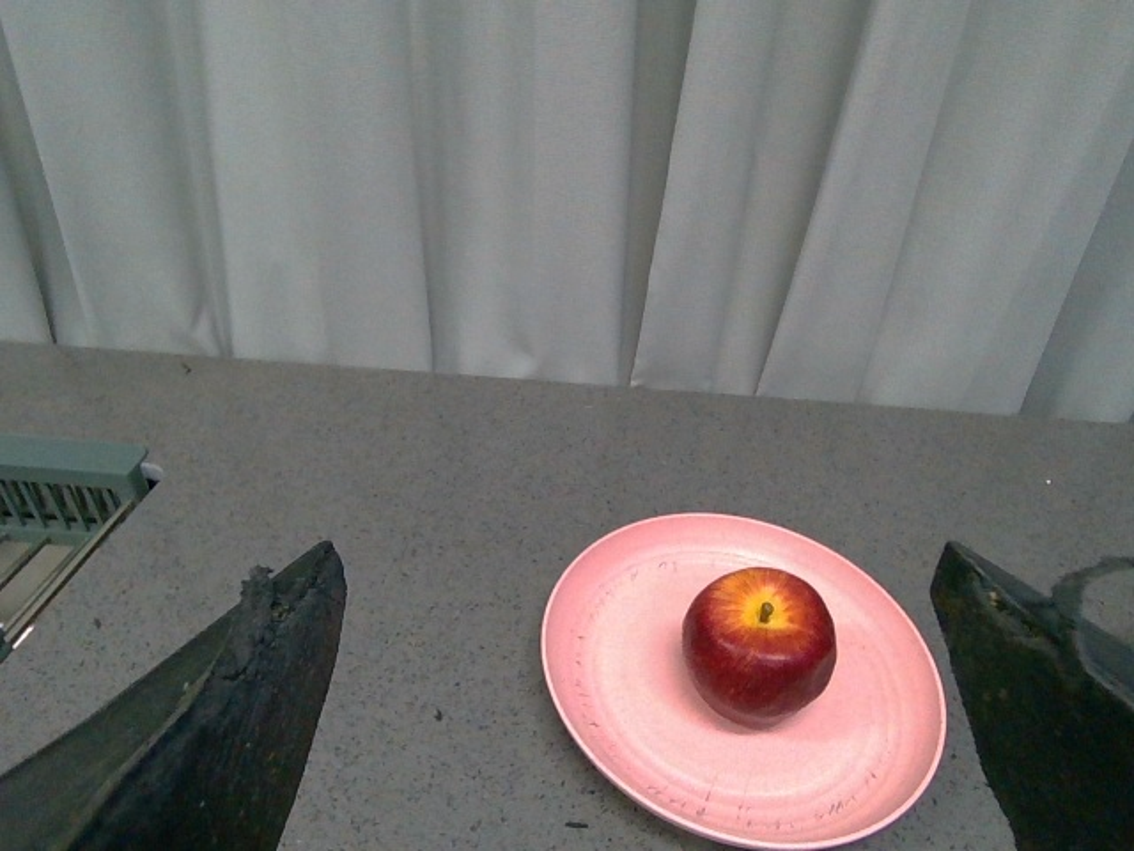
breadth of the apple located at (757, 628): 3.2 inches
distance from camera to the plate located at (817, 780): 14.3 inches
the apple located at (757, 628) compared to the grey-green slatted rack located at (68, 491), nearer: the apple
